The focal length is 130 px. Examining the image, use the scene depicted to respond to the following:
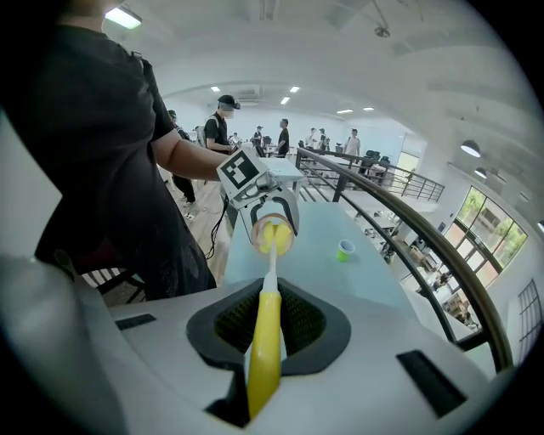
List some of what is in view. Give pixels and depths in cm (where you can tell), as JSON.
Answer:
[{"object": "yellow handle", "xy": [265, 352]}, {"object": "cup", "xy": [344, 250], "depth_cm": 51.4}, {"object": "hall", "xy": [280, 137]}]

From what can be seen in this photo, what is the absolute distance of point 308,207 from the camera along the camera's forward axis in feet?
3.04

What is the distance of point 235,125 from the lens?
14.700 feet

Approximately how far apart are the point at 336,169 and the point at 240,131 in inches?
193.73

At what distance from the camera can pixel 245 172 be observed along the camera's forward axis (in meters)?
0.22

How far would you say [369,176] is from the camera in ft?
9.78

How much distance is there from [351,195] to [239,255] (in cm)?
341.2

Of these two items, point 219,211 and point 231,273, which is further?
point 219,211

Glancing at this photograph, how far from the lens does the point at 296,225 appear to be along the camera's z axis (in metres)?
0.26

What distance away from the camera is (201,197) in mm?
2700

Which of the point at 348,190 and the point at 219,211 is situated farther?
the point at 348,190

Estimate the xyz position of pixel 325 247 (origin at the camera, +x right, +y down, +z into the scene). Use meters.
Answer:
(0.289, 0.164, 0.625)

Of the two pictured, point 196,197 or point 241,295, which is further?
point 196,197

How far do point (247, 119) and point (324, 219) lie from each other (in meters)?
5.51

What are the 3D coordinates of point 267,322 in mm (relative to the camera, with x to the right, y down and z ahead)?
(-2, 63, 63)

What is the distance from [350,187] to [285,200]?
3.75m

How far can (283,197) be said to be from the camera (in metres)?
0.26

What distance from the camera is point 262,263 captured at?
1.773 ft
